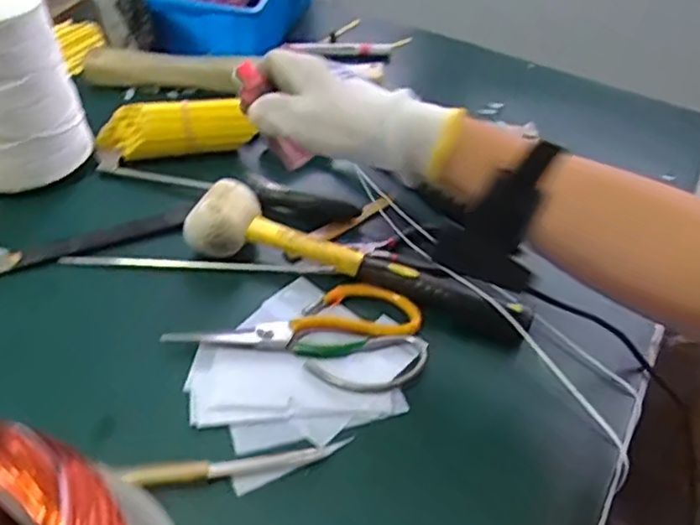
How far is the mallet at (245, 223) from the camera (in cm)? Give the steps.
Opposite edges: (194, 205), (510, 345)
Physical span ≈ 28.0 cm
Span in pixels = √((510 - 194)² + (345 - 205)²) = 346 px
Focal length ≈ 650 px
Distance from the camera = focal length × physical span / span in pixels = 650 × 28.0 / 346 = 52.6 cm
